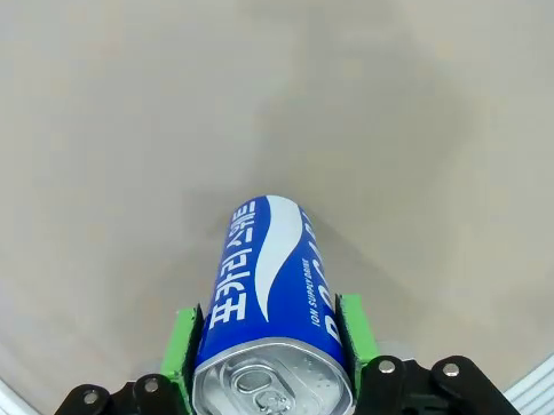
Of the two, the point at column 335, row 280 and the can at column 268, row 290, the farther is the point at column 335, row 280.
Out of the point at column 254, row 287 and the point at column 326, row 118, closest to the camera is the point at column 254, row 287.
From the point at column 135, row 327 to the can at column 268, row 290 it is 17.9 centimetres.
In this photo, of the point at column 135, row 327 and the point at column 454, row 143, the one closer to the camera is the point at column 454, row 143.
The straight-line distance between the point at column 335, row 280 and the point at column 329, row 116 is 10.4 centimetres.
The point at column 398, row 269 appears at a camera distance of 25.5 centimetres.
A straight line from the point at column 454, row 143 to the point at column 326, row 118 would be 7.9 centimetres long.
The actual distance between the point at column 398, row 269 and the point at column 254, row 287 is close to 14.3 centimetres.
